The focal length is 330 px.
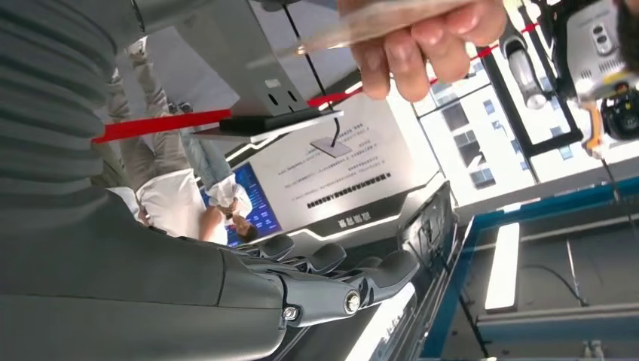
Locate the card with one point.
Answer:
(377, 22)

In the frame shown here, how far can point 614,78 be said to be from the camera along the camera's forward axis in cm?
134.1

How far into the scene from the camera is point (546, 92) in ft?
5.145

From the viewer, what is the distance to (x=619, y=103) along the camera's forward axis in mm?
1441

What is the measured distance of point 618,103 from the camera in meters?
1.442
